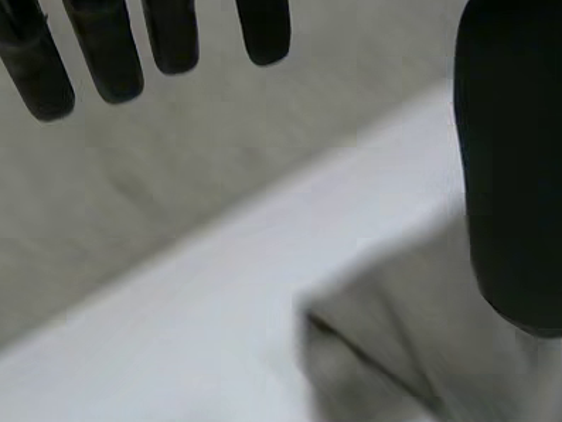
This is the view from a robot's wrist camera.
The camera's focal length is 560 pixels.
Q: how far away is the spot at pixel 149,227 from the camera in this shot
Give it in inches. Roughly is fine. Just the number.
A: 30
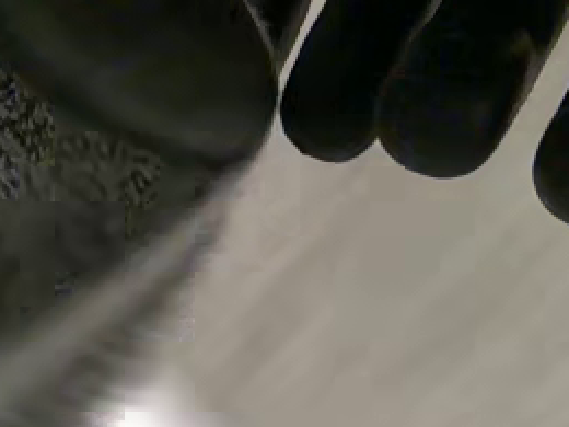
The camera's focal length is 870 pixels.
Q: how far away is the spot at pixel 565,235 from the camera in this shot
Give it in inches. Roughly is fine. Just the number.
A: 24
